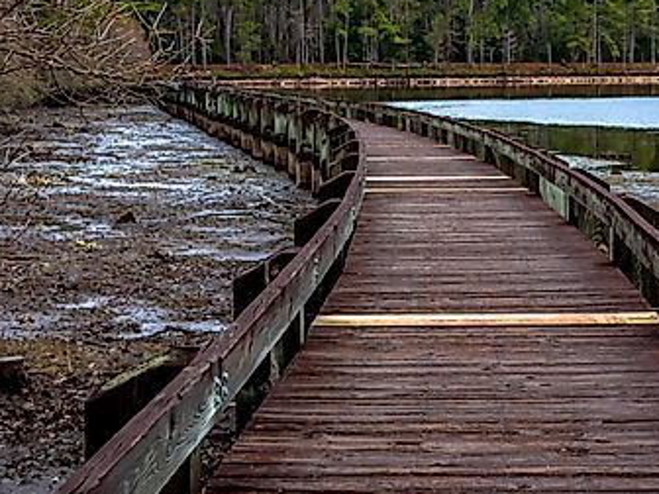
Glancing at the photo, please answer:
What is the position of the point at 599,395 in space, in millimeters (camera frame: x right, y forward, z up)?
(1463, 6826, -805)

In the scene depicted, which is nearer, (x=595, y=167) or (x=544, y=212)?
(x=544, y=212)

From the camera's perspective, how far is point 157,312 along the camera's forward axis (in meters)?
13.2

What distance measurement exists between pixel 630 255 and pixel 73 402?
4493 mm

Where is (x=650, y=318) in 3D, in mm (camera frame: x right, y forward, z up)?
(2242, 8769, -501)

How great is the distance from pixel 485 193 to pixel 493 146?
3266 millimetres

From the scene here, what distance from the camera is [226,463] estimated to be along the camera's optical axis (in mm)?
5828

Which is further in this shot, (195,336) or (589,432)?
(195,336)

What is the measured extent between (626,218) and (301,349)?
3.15 meters

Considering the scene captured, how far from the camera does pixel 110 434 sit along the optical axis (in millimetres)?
4542

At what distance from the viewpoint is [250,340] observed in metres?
5.66

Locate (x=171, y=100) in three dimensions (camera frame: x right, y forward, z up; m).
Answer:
(-5.95, 49.99, 5.57)

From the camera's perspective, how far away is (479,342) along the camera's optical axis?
8278 mm

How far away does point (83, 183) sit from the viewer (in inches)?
1026

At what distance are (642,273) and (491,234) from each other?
3737mm

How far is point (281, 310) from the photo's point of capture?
256 inches

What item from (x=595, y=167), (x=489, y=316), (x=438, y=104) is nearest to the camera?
(x=489, y=316)

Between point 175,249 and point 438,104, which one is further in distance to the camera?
point 438,104

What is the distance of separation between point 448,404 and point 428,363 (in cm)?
95

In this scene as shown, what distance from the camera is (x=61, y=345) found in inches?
456

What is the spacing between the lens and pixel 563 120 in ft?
178

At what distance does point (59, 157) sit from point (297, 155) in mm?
4823

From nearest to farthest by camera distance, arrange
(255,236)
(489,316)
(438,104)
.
(489,316) → (255,236) → (438,104)
